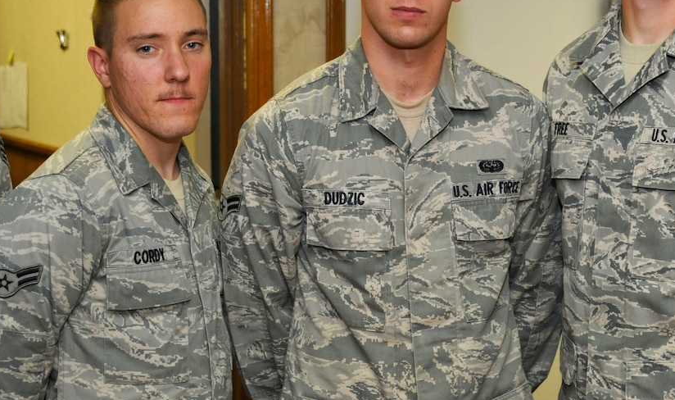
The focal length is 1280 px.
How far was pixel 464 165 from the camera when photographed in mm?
2380

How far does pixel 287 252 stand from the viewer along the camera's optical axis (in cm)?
244

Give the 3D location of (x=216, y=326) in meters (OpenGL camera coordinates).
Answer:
(-0.22, -0.23, -2.36)

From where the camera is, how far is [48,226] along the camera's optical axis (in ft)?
7.36

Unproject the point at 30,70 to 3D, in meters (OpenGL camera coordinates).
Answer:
(-1.77, 0.75, -7.60)

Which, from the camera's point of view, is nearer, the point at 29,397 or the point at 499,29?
the point at 29,397

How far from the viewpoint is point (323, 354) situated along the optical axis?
2.34 m

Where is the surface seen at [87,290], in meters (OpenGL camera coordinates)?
(-0.44, -0.16, -2.27)

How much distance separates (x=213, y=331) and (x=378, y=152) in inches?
17.8

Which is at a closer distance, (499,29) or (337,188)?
(337,188)

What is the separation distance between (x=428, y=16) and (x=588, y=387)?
74cm

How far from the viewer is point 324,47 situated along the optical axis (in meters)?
4.09

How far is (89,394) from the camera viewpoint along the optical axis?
2227mm

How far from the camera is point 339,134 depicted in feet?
7.92

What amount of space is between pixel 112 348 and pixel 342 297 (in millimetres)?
421

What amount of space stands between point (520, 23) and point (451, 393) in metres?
2.42

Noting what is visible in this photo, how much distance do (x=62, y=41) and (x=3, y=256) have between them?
4626mm

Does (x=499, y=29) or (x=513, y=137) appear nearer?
(x=513, y=137)

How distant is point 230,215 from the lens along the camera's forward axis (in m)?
2.47

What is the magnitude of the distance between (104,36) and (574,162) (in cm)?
93

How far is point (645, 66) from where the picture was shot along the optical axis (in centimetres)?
232
